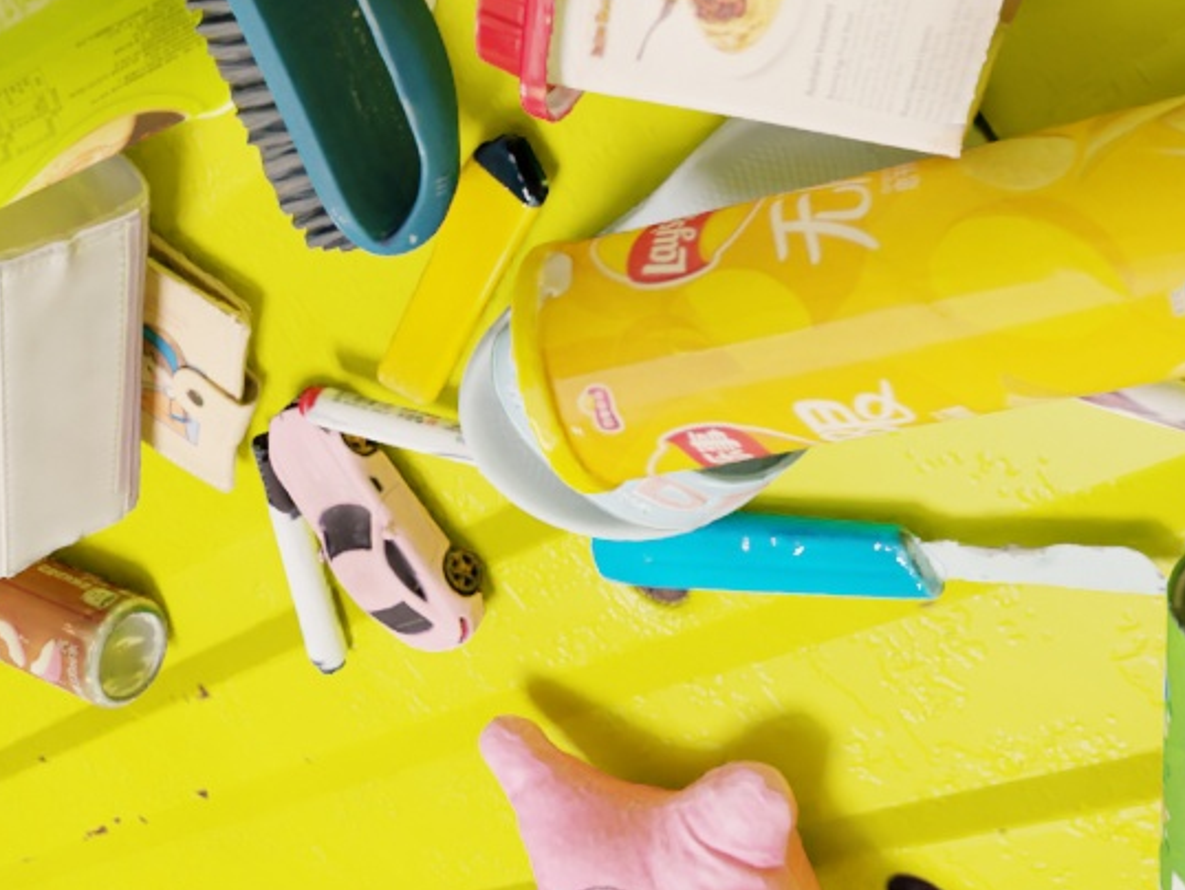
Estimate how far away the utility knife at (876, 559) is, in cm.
67.8
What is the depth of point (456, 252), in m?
0.716
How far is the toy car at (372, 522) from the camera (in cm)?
82.6
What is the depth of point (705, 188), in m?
0.590
